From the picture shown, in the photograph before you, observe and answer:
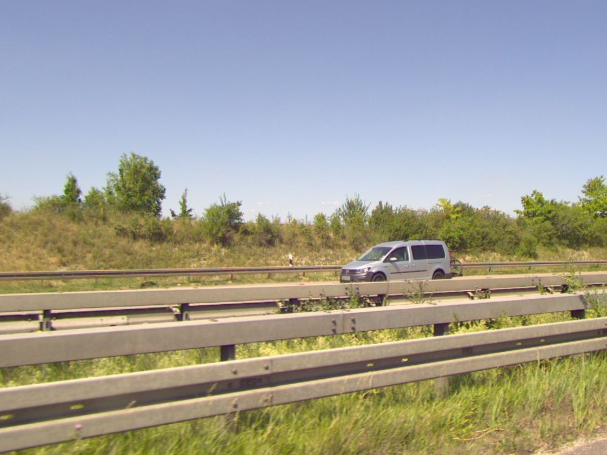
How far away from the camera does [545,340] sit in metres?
4.83

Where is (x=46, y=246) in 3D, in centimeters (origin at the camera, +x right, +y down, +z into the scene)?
(-1256, 91, 2597)

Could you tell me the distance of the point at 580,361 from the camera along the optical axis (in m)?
5.00

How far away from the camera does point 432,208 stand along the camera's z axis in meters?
45.6

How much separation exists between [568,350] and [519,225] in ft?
159

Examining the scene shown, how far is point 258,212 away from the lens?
117 feet

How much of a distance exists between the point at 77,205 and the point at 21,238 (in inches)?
166

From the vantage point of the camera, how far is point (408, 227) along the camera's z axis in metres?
41.2

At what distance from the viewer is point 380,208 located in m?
42.2

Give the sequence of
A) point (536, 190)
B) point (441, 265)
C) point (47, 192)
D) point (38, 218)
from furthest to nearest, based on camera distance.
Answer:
1. point (536, 190)
2. point (47, 192)
3. point (38, 218)
4. point (441, 265)

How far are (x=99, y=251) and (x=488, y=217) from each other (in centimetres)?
3420

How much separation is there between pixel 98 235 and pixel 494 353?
27.3 meters

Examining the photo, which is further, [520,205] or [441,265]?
[520,205]

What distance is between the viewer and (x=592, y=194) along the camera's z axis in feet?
186

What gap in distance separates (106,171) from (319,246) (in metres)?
21.5

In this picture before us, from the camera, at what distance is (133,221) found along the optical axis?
3033 cm

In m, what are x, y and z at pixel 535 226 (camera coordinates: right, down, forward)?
(21.89, -0.13, 50.25)

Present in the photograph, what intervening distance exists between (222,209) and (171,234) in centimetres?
406

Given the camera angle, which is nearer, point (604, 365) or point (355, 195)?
point (604, 365)

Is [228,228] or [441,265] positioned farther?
[228,228]

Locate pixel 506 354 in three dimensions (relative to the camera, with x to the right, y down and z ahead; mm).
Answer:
(1736, 1045, 4544)

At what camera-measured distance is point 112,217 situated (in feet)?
100

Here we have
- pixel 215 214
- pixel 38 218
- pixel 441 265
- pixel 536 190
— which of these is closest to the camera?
pixel 441 265
